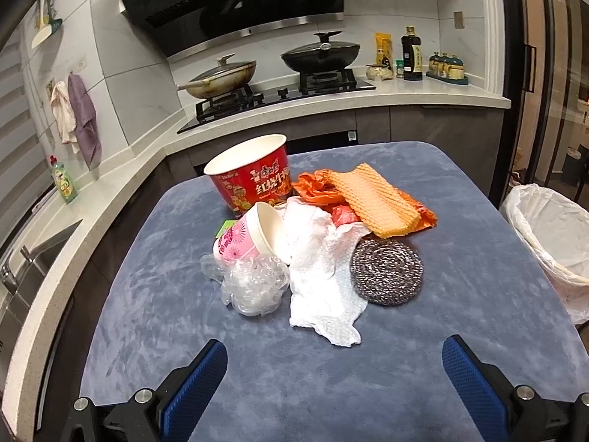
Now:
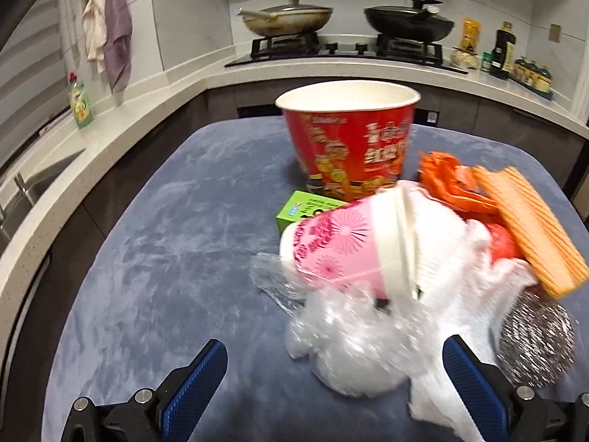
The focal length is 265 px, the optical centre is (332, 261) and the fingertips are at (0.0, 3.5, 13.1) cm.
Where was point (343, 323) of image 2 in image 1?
[237, 274]
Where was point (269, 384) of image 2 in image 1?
[216, 325]
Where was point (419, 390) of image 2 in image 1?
[294, 310]
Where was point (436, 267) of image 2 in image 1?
[296, 240]
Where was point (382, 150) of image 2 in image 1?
[265, 183]
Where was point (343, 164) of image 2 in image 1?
[246, 198]
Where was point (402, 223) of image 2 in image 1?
[257, 220]
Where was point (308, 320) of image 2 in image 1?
[226, 280]
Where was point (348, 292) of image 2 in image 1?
[242, 261]
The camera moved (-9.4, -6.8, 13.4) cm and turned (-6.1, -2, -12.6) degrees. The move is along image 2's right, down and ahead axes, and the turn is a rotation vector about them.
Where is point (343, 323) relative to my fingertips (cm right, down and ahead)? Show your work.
Match in image 1: (237, 274)
Lens distortion: small
Without the rotation = (237, 274) rotated by (6.1, 2, 12.6) degrees = (249, 226)
Shift in y = 226 − 323 = -97 px
Pixels from centre = 226 − 261 = -35 px
Depth = (focal length × move down − pixels from centre × move ahead) ÷ shift = (265 × (-6.8) − (-35) × 13.4) ÷ (-97) = (-1802 − (-469)) ÷ (-97) = -1333 ÷ (-97) = 13.7 cm
Right of the camera = (x − centre x) × depth ÷ focal length = (343 − 332) × 13.7 ÷ 265 = 0.6 cm
Down from the camera = (y − centre y) × depth ÷ focal length = (323 − 261) × 13.7 ÷ 265 = 3.2 cm
From the fingertips = (right, down, depth) − fingertips = (0.6, 3.2, 13.7) − (0.0, 3.5, 13.1) = (0.6, -0.3, 0.6) cm
Between the fingers? maybe
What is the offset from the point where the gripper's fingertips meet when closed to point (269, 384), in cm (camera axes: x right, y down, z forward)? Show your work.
Match in image 1: (216, 325)
Lens distortion: noticeable, but triangulation still works here
Without the rotation = (216, 325) rotated by (6.1, 2, 12.6) degrees = (221, 270)
Shift in y = 270 − 384 = -114 px
Pixels from centre = 270 − 261 = 9 px
Depth = (focal length × move down − pixels from centre × move ahead) ÷ shift = (265 × (-6.8) − 9 × 13.4) ÷ (-114) = (-1802 − 120.6) ÷ (-114) = -1922.6 ÷ (-114) = 16.9 cm
Right of the camera ≈ -4.5 cm
Down from the camera ≈ 8.8 cm
From the fingertips = (right, down, depth) − fingertips = (-4.5, 8.8, 16.9) − (0.0, 3.5, 13.1) = (-4.5, 5.3, 3.8) cm
Between the fingers? no
